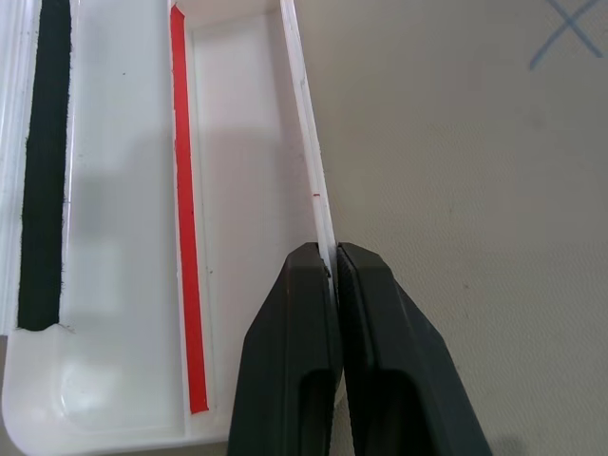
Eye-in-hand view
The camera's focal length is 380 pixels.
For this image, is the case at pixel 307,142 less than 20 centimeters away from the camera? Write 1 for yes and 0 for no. 1
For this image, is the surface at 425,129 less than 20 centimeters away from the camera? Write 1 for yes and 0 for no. 1
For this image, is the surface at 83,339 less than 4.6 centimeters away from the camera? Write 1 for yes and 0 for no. 0
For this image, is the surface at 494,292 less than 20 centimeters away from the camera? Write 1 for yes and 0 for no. 1
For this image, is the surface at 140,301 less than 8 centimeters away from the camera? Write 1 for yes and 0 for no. 0
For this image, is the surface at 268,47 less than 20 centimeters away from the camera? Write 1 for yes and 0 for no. 1
